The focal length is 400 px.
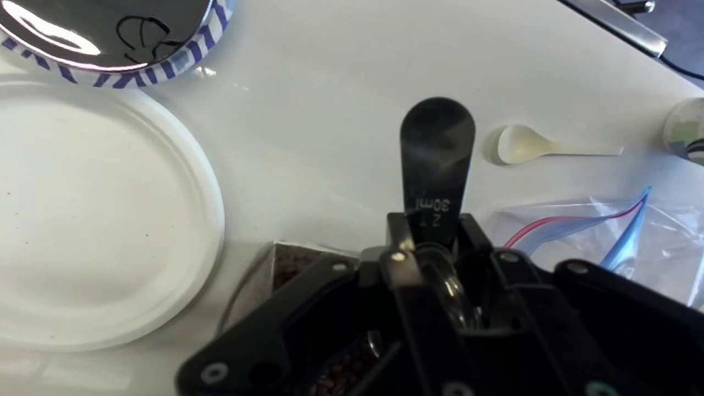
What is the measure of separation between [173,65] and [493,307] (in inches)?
9.18

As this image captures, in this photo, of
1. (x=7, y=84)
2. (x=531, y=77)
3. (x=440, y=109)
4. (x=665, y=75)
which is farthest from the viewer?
(x=665, y=75)

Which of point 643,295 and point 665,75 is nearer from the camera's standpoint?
point 643,295

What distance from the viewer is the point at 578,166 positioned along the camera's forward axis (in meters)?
0.392

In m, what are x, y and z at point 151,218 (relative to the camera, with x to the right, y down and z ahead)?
(-0.159, 0.015, 0.315)

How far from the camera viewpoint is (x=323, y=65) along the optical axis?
310 mm

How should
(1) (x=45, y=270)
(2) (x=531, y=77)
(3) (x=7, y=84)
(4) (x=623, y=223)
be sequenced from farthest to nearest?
(4) (x=623, y=223) > (2) (x=531, y=77) > (1) (x=45, y=270) > (3) (x=7, y=84)

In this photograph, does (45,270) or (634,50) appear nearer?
(45,270)

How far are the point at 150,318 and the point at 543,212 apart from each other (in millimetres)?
367

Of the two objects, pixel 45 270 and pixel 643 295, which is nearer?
pixel 643 295

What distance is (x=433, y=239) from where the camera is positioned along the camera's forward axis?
0.535 feet

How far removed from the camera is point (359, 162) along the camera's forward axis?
1.123ft

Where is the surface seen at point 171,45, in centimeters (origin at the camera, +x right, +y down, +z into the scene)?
(-10.8, -9.0, 23.7)

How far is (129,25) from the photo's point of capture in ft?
0.753

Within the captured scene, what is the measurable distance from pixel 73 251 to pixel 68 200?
0.041 meters

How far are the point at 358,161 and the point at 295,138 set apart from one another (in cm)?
5.6

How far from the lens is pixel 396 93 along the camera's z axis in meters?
0.330

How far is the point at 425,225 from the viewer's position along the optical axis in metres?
0.163

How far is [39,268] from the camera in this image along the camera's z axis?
308 mm

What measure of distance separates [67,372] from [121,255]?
124 mm

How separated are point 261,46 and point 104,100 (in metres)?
0.113

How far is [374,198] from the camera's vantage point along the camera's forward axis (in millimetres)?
356

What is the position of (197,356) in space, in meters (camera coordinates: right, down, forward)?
(-0.033, 0.033, 0.086)
